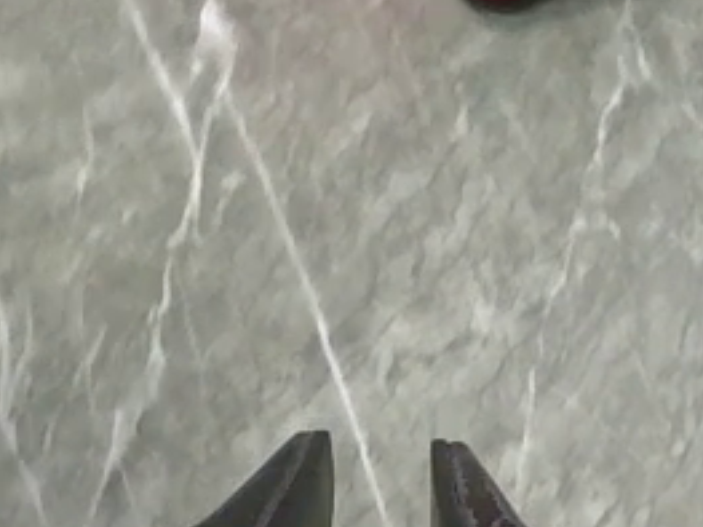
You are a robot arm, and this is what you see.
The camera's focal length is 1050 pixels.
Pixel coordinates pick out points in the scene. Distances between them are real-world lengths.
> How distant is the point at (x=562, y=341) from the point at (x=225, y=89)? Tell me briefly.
About 16.0 cm, straight-line.
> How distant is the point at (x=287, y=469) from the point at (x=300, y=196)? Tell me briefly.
About 24.3 cm, straight-line.
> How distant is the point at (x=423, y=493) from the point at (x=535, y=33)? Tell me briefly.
About 20.8 cm, straight-line.
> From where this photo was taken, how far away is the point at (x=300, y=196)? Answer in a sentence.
It's about 36.2 cm away.
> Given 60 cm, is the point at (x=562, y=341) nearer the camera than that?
yes
